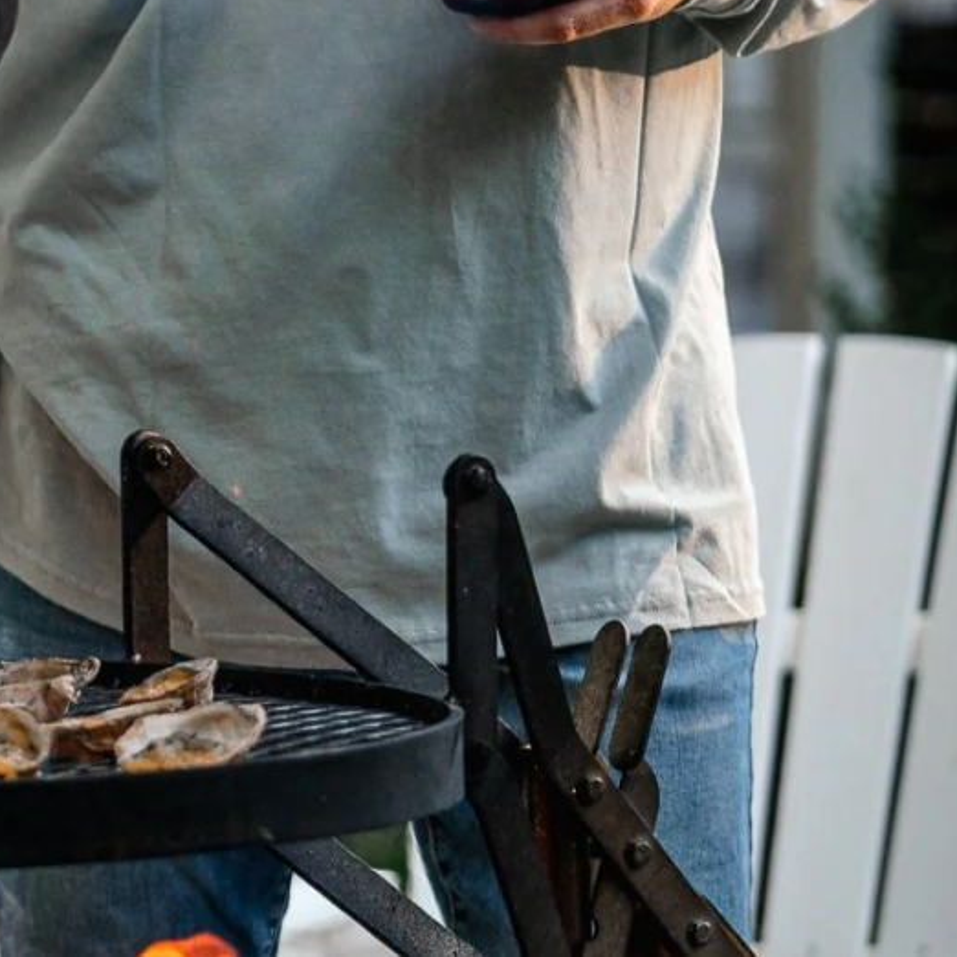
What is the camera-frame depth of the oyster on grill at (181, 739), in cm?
357.4
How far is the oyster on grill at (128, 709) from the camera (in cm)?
366.2
